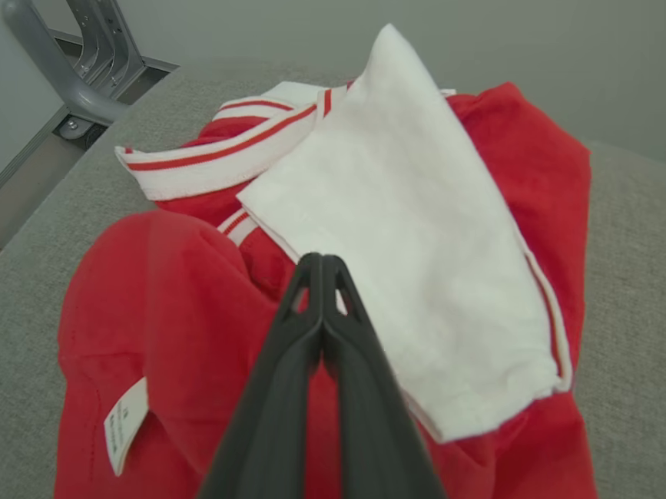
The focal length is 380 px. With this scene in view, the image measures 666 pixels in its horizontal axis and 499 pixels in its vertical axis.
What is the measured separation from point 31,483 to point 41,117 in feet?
1.872

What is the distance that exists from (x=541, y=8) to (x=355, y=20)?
19.2cm

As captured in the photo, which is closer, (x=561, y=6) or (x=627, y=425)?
(x=627, y=425)

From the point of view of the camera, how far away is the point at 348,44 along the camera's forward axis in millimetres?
463

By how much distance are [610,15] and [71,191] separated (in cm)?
49.2

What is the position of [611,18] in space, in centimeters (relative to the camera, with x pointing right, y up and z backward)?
(27.2, 22.6, -36.4)

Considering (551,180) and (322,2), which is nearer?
(551,180)

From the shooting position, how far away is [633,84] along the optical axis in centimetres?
42.3

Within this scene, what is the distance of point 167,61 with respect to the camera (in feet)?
1.990

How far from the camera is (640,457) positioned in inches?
5.42

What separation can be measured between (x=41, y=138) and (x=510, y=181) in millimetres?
646

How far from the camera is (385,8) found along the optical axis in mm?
403

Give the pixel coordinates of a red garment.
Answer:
(180, 312)

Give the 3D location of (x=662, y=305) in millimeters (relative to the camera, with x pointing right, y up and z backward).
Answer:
(143, -25, -166)

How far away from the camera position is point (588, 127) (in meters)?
0.483

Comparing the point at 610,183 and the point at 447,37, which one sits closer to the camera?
the point at 610,183

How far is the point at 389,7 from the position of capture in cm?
39.8

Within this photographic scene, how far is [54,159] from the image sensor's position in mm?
581
